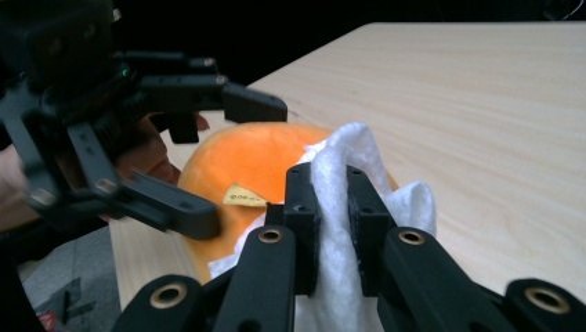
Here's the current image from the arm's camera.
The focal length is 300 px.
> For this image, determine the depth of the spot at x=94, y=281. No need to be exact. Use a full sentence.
The range from the camera to the spot at x=94, y=281 is 128 cm.
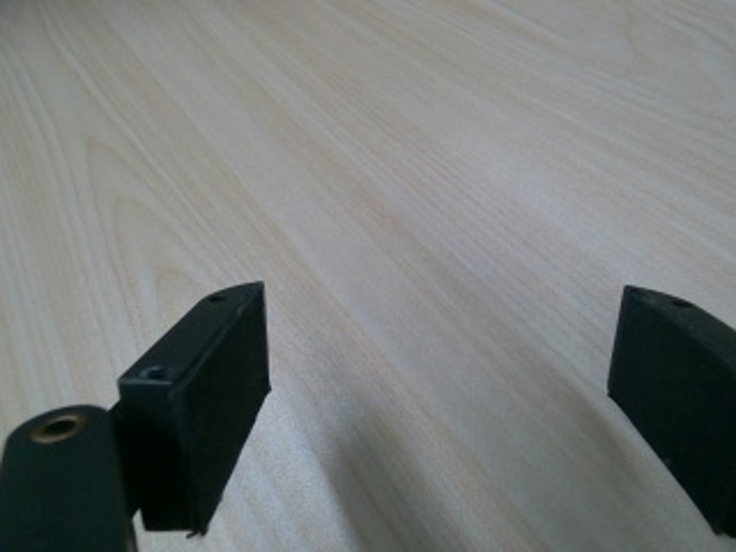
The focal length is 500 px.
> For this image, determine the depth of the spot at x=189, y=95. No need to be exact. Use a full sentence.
The range from the camera to the spot at x=189, y=95 is 21 cm.
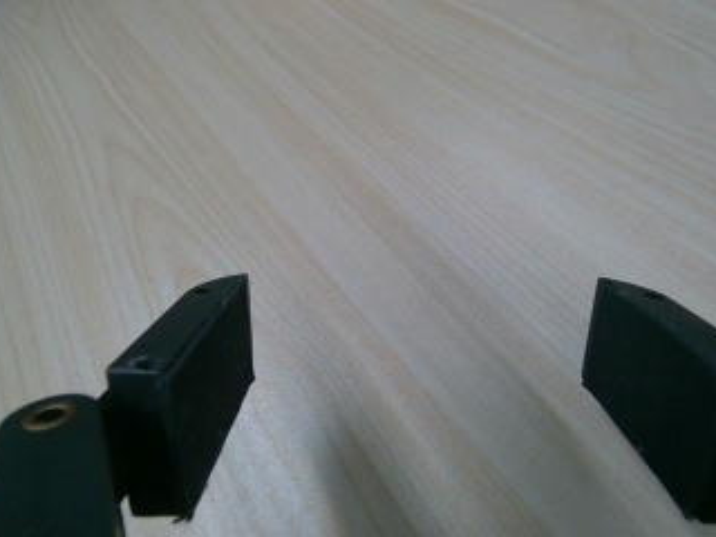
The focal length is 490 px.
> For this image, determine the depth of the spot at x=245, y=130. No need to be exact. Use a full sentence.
The range from the camera to the spot at x=245, y=130 is 19 cm.
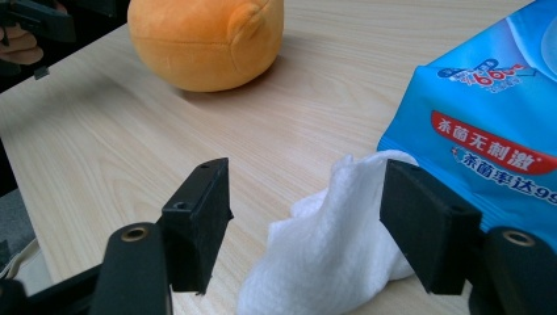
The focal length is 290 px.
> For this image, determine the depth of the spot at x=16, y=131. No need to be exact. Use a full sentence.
The range from the camera to the spot at x=16, y=131 is 35 cm.
